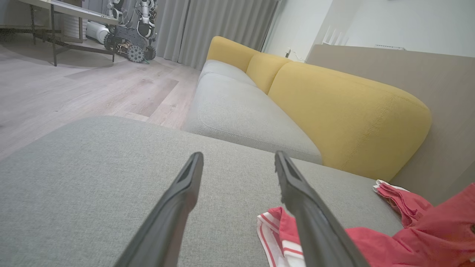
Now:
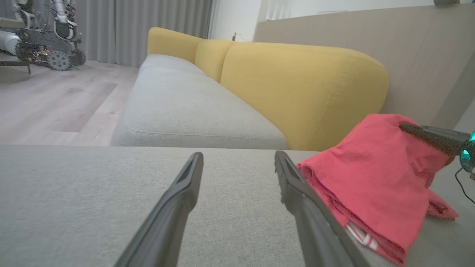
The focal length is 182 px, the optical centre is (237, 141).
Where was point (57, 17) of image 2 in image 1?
[141, 18]
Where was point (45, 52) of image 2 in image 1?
[126, 45]
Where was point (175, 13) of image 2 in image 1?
[237, 24]
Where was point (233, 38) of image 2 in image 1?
[287, 55]
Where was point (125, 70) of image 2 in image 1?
[185, 69]
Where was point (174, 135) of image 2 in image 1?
[233, 135]
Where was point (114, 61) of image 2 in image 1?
[177, 60]
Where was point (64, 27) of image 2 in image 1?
[145, 27]
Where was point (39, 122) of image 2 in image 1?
[121, 103]
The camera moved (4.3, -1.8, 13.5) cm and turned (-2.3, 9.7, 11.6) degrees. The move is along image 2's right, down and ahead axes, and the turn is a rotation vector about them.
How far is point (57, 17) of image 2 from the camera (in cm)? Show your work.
Same point in image 1: (141, 18)
Lens distortion: too large to triangulate
Depth ≈ 178.6 cm
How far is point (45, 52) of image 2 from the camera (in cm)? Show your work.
Same point in image 1: (126, 45)
Lens distortion: too large to triangulate
Depth ≈ 186.7 cm
